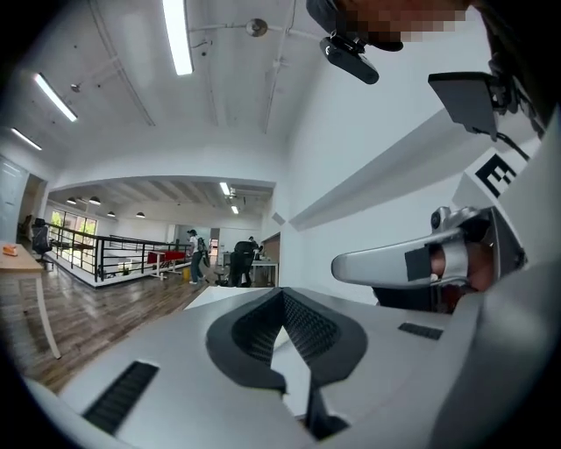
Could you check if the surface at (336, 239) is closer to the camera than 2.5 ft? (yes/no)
no

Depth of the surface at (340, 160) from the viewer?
approx. 2.5 ft

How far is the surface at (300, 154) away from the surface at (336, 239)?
approx. 3.7 ft

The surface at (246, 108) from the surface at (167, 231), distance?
approx. 18.1 ft

